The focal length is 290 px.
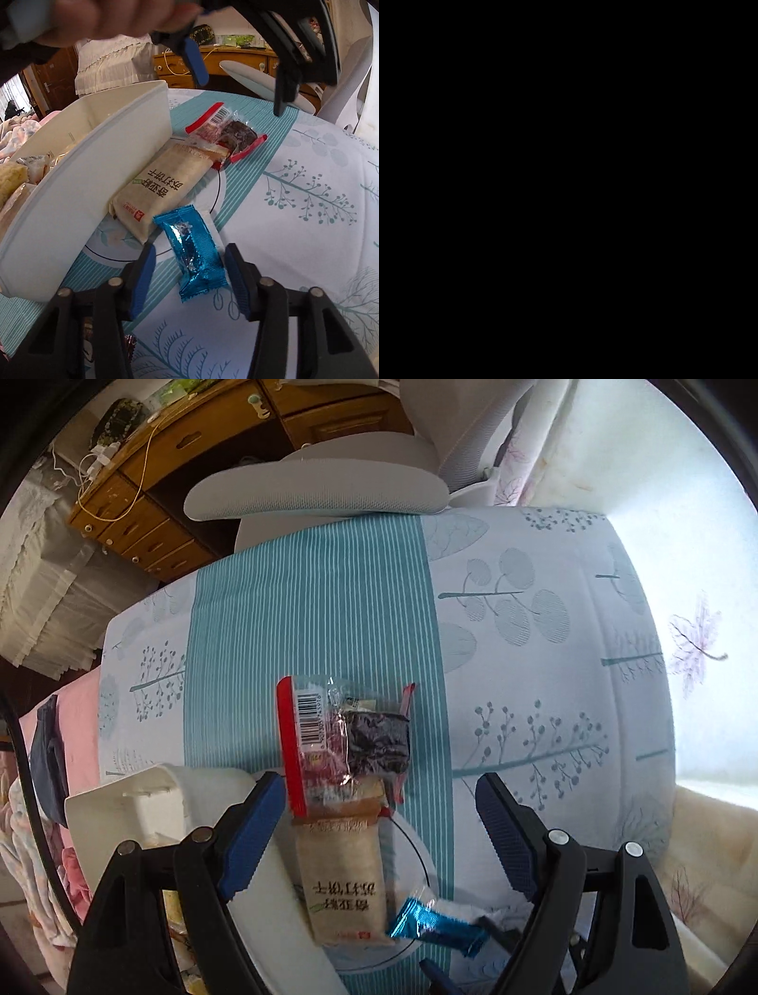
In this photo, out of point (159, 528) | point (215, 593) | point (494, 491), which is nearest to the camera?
point (215, 593)

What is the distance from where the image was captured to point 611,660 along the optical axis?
6.98 inches

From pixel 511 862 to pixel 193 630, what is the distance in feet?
0.989

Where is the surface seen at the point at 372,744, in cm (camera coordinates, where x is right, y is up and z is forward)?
(-0.3, -2.6, 17.4)

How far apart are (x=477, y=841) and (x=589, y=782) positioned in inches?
3.84

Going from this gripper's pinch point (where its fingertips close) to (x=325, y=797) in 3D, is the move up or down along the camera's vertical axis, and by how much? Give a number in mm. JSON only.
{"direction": "down", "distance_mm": 30}

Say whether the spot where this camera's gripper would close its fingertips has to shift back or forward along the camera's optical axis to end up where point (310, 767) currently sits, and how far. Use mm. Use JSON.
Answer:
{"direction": "forward", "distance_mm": 48}

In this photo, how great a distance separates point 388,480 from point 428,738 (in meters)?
0.213

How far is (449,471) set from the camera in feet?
0.795

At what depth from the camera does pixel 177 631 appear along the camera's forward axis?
0.245m

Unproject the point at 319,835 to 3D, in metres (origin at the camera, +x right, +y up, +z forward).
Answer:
(-0.039, -0.092, 0.183)

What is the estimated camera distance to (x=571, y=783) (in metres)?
0.174

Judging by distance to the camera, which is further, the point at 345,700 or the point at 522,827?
the point at 345,700

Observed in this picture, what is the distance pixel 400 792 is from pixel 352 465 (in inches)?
10.44

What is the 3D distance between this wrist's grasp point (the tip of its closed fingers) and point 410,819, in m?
0.080

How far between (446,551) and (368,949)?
0.337 m

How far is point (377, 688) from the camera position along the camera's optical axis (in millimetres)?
204

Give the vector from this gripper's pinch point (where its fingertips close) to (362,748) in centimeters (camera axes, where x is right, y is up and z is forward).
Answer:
(-0.9, 0.6, 4.4)

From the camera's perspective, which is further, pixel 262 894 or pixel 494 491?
pixel 494 491

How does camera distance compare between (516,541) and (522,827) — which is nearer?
(522,827)

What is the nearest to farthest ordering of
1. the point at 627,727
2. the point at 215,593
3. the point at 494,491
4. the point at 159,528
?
the point at 627,727, the point at 215,593, the point at 494,491, the point at 159,528

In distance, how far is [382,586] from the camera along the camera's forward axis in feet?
0.697

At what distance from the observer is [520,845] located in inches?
2.82

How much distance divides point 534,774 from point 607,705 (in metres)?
0.084

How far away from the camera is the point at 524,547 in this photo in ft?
0.650

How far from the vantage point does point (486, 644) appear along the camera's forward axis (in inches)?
7.72

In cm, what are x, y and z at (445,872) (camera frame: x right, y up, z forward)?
(4.9, -12.4, 18.2)
